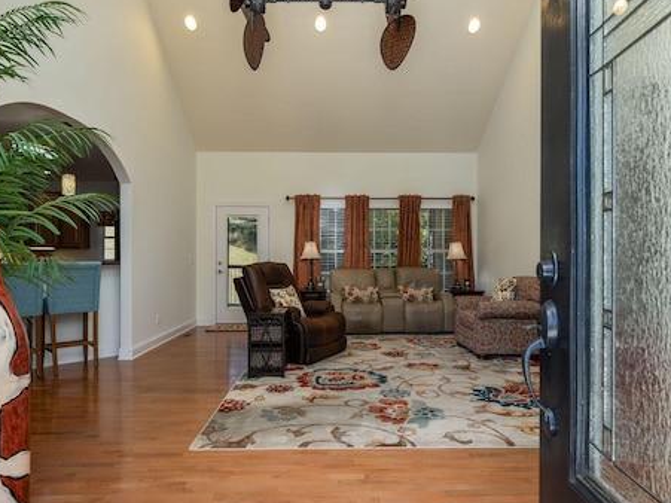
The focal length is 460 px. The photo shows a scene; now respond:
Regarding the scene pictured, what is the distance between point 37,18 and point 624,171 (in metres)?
2.14

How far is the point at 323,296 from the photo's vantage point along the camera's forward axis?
6528 millimetres

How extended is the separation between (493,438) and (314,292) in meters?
4.19

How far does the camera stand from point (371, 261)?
764cm

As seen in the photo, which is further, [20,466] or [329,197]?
[329,197]

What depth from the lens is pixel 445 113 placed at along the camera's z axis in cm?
690

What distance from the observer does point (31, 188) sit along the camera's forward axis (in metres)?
2.19

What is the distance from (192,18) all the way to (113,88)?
1.64 m

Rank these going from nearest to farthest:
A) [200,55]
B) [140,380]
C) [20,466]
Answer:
[20,466] → [140,380] → [200,55]

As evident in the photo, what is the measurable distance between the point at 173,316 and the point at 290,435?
4.03 meters

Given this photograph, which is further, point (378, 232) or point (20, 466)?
point (378, 232)

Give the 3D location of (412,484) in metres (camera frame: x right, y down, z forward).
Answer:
(0.36, 1.08, 2.11)

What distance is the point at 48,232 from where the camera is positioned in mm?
7521

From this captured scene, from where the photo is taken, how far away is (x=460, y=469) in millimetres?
2255

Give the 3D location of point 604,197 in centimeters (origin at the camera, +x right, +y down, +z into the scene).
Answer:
(45, -9, 77)

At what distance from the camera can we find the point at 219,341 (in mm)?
5902

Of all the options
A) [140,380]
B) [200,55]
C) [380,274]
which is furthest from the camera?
[380,274]

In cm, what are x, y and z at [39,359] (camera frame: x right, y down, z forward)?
(-260, 95, 403)

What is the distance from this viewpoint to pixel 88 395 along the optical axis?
3524 millimetres

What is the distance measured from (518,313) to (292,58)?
13.9ft

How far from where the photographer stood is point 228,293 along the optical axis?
7.52 meters

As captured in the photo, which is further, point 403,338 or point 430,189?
point 430,189

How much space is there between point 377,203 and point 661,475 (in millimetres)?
7084
